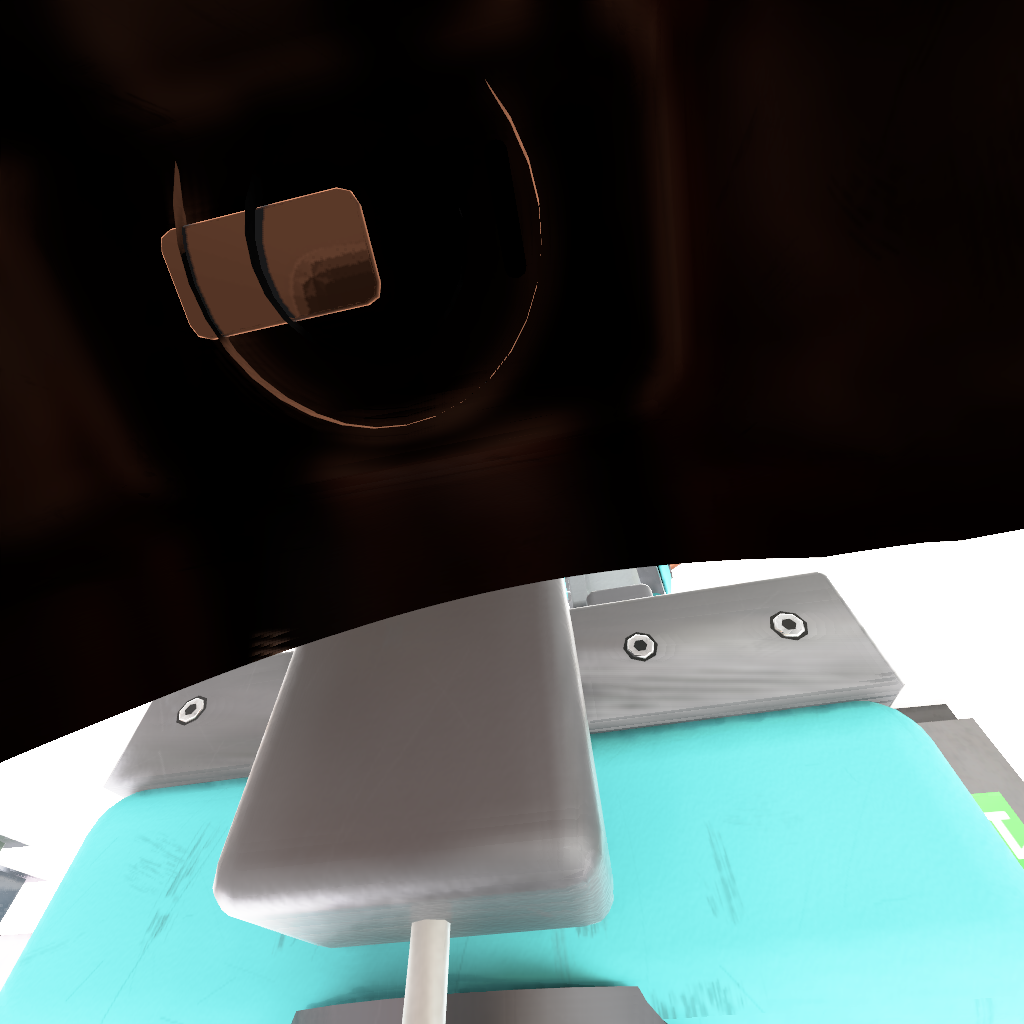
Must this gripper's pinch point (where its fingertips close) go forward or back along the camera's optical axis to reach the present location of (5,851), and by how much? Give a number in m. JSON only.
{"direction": "forward", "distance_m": 3.086}

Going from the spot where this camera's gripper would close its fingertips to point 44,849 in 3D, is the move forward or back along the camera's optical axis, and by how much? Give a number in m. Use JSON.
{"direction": "forward", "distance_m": 3.087}

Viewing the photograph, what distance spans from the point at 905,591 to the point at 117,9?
2289mm

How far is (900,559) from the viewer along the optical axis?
163.2 cm

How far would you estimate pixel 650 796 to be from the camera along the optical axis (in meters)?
0.054

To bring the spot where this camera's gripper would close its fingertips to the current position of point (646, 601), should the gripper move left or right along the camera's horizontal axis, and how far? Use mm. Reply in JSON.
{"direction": "right", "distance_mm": 26}

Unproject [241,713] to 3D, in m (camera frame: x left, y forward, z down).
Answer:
(0.042, 0.073, 0.031)

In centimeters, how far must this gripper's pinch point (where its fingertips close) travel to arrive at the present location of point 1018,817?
301.2

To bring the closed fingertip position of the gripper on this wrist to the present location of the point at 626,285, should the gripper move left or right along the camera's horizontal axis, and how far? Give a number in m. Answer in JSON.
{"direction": "right", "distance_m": 0.018}

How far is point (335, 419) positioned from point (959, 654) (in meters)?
2.851

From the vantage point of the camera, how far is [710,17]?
0.114 feet

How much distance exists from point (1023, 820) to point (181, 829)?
3.075m

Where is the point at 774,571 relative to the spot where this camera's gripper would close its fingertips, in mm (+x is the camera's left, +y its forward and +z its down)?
(-921, 1492, 228)

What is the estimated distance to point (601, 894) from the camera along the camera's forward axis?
0.040 m

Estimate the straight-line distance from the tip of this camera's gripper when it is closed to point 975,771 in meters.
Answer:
3.025

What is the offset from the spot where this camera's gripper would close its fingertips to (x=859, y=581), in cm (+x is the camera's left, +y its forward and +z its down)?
(-125.5, 154.3, 27.0)

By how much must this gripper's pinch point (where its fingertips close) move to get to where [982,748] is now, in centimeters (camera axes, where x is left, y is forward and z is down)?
(-213.0, 197.7, 108.8)

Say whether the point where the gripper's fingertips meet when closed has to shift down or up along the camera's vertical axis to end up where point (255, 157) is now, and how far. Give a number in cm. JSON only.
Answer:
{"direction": "up", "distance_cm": 1.8}

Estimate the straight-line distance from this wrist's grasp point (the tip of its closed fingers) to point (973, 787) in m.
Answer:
2.982

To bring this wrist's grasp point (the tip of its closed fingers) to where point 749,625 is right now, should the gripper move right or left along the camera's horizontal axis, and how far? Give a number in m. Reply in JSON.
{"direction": "right", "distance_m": 0.039}
